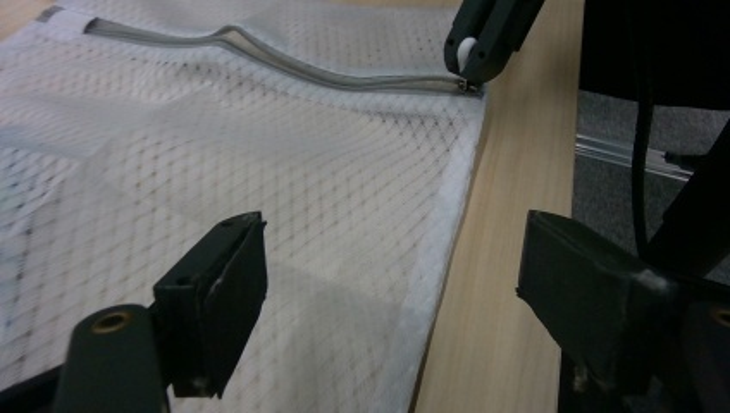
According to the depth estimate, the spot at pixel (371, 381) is 120 mm from the camera.
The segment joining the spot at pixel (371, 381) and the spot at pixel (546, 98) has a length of 181 mm.
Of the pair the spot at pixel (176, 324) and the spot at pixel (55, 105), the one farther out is the spot at pixel (55, 105).
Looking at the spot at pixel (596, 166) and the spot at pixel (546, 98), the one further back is the spot at pixel (596, 166).
